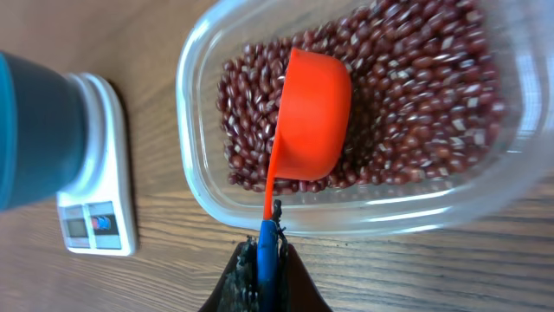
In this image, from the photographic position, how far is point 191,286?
0.263 metres

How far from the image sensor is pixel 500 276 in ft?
0.449

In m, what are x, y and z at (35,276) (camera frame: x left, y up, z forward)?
(0.426, -0.217, 0.495)

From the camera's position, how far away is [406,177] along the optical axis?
0.427 feet

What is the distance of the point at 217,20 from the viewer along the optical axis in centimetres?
14.6

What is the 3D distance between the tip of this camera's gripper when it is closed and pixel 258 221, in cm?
3.7

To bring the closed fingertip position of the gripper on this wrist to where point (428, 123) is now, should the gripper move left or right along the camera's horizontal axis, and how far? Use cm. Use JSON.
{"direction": "right", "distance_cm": 7.0}

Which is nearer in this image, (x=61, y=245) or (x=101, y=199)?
(x=101, y=199)

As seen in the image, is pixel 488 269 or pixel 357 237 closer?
pixel 488 269

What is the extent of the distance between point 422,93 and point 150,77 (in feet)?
0.909

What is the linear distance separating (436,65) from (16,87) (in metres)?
0.319

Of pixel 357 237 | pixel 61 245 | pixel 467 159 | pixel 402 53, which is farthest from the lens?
pixel 61 245

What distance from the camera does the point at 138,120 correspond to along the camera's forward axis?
31.7 cm

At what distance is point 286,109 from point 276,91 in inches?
1.51

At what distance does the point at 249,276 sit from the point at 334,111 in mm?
77

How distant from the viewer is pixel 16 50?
0.580 meters

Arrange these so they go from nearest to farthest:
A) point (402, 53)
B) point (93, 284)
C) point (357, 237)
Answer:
point (402, 53) → point (357, 237) → point (93, 284)

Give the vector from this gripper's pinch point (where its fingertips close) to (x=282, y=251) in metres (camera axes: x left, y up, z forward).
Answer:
(-0.003, 0.006, -0.012)

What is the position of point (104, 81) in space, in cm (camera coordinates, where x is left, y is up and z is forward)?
(20.1, 8.6, 32.8)

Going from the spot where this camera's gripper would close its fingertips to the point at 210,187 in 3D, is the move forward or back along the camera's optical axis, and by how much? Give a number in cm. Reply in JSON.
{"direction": "forward", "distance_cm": 5.8}

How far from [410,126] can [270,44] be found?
88 mm

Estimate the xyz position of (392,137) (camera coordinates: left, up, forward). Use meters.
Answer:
(-0.059, 0.009, 0.140)

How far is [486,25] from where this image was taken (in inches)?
4.46

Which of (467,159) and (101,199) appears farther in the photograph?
(101,199)

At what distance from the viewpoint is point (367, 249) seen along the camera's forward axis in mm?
173

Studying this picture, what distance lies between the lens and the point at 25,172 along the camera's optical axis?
251 mm
